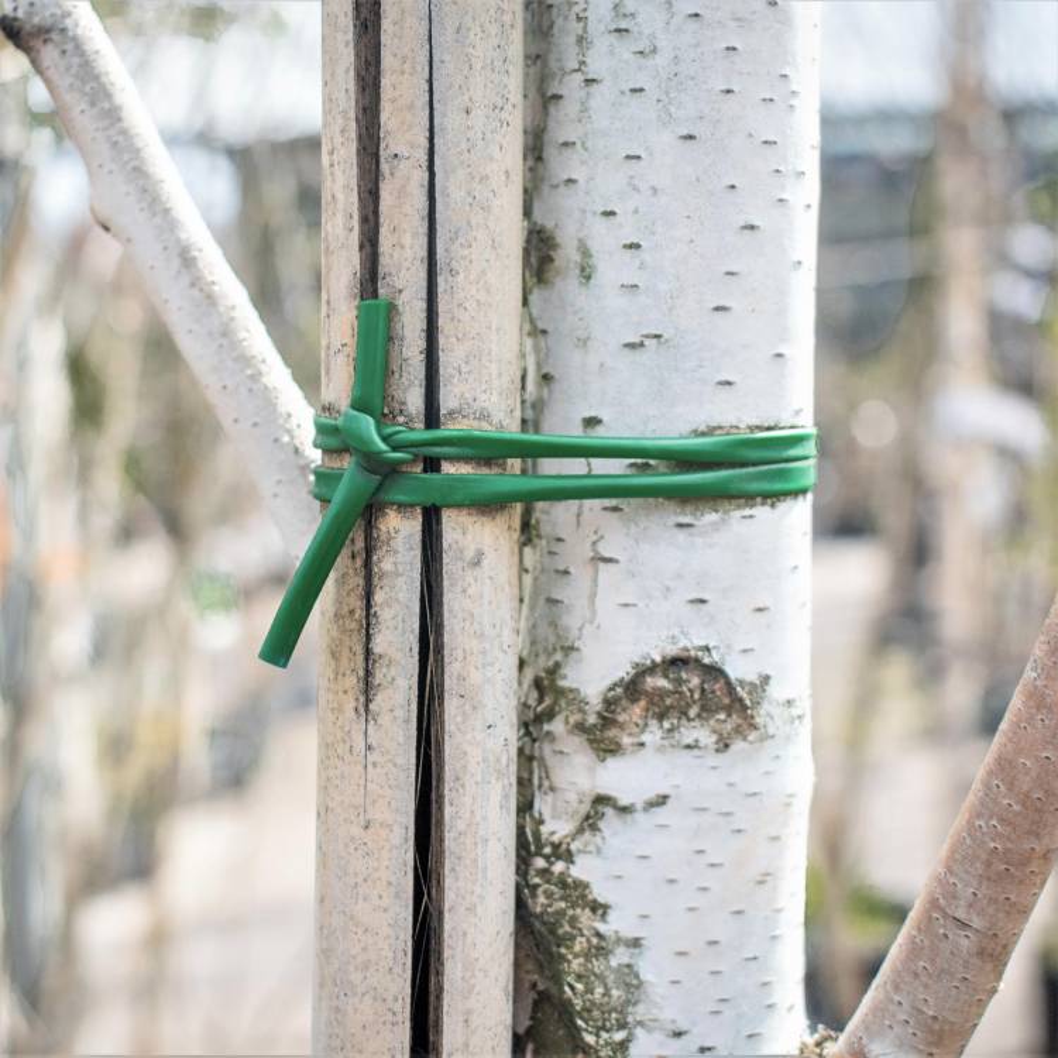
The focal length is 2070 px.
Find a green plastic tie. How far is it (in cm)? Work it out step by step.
Location: (429, 488)
Edges: (315, 488), (814, 446)
Size in the image = √((814 − 315)² + (488 − 446)²) = 501 px
Real size ≈ 12.8 cm
Depth = focal length × real size / size in the image = 2070 × 12.8 / 501 = 52.9 cm
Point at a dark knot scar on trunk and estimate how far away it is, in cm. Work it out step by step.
Location: (676, 707)
Edges: (574, 721), (763, 696)
Size in the image = √((763 − 574)² + (721 − 696)²) = 191 px
Real size ≈ 5.1 cm
Depth = focal length × real size / size in the image = 2070 × 5.1 / 191 = 55.3 cm
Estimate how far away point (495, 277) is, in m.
0.529
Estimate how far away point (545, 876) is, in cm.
56.6
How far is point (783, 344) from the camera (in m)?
0.553
